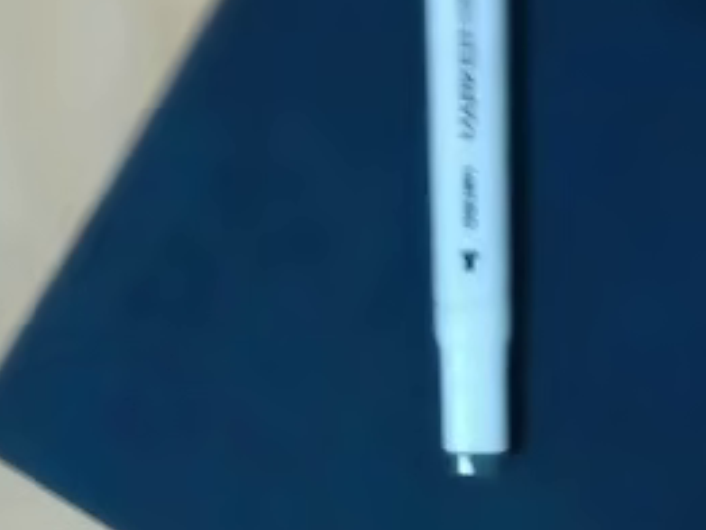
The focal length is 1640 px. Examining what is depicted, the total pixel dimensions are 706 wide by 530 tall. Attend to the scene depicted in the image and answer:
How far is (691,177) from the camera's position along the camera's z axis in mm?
351

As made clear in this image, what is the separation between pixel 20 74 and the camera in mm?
380

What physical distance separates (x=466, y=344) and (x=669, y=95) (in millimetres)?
68

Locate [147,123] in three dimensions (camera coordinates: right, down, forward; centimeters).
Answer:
(-4.5, -3.1, 36.3)

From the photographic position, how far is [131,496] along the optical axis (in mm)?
373

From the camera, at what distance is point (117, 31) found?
375 millimetres

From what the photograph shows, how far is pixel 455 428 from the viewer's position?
1.136 ft

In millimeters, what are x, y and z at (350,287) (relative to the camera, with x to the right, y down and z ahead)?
(-1, 5, 360)

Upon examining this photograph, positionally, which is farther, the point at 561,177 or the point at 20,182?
the point at 20,182

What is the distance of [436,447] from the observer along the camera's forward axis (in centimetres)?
36.2

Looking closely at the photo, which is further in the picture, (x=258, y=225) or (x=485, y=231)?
(x=258, y=225)

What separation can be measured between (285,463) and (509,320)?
0.062 metres

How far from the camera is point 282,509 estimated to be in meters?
0.368

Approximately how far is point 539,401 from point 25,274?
0.122m

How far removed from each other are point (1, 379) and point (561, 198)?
0.132 metres

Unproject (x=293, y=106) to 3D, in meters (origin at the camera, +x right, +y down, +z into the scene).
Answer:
(-0.013, -0.034, 0.358)

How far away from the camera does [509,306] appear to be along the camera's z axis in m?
0.356

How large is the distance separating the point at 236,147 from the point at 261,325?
39 mm

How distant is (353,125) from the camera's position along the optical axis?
357mm

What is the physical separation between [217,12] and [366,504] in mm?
112

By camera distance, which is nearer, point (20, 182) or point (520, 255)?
point (520, 255)
